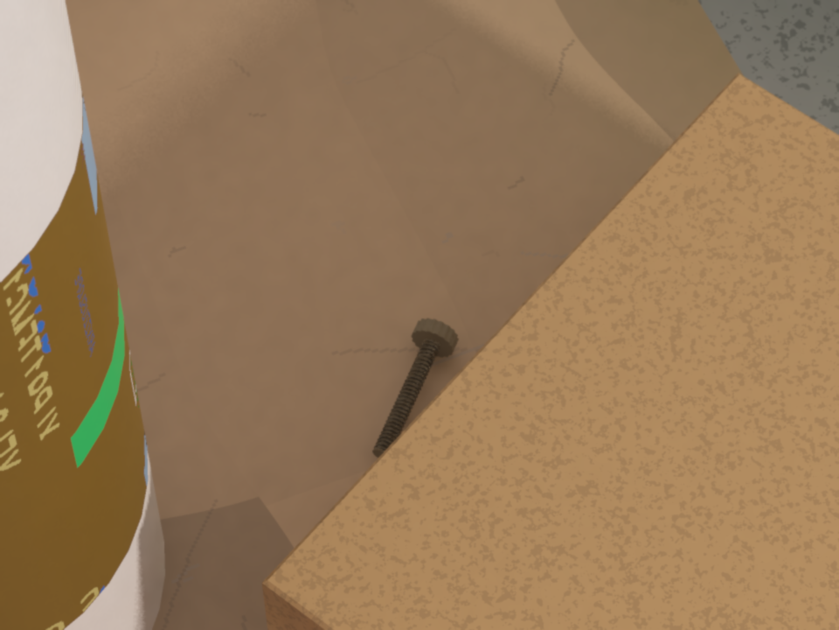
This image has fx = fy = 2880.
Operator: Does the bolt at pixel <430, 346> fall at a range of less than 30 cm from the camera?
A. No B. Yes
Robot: A
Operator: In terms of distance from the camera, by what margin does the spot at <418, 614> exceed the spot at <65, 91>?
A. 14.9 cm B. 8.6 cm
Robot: B
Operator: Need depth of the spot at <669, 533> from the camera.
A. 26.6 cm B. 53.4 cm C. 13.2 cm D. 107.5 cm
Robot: B
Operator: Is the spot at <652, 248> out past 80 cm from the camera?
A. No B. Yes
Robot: A
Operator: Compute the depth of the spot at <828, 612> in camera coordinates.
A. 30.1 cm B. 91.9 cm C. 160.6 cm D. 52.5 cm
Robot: D
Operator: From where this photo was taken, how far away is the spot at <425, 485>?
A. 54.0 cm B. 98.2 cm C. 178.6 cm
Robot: A
